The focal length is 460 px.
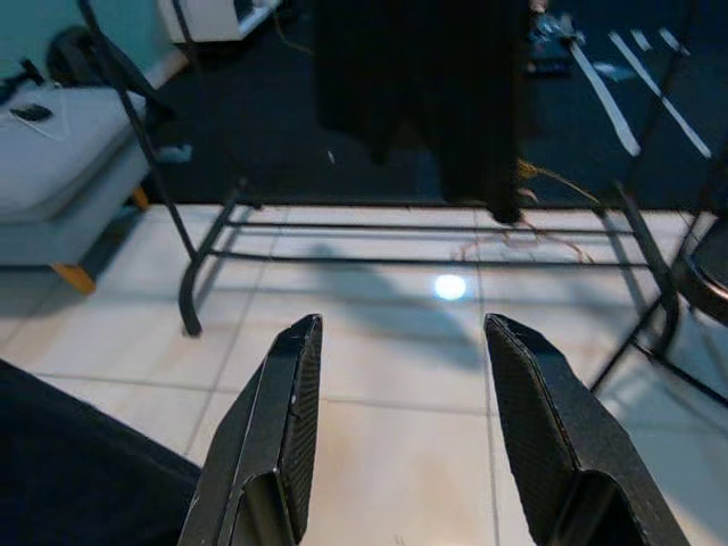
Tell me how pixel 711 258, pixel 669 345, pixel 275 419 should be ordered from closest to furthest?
1. pixel 275 419
2. pixel 711 258
3. pixel 669 345

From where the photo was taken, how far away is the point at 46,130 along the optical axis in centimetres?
106.3

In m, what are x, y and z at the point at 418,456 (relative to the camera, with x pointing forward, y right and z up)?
(0.823, 0.098, -0.335)

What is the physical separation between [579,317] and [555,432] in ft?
3.397

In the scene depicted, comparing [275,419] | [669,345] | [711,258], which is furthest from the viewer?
[669,345]

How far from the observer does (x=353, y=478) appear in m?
0.804

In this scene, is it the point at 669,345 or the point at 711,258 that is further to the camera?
the point at 669,345

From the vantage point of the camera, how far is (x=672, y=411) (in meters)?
0.854

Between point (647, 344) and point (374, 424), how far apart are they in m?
0.574

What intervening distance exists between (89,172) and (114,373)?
0.452 metres

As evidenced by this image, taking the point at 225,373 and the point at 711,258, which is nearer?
the point at 711,258

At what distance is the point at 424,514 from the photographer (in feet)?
2.485

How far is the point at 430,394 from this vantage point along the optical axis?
90.4cm

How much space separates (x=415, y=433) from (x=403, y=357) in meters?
0.166

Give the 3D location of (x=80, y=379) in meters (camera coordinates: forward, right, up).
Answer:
(0.982, -0.601, -0.235)

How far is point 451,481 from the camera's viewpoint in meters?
0.791

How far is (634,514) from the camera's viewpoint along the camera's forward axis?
6.2cm

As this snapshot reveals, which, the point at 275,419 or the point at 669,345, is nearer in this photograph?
the point at 275,419

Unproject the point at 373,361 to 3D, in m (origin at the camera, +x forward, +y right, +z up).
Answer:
(0.965, 0.022, -0.193)

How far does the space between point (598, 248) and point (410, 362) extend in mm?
579

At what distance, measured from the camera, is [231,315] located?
1.087 meters

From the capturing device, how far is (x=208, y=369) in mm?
981
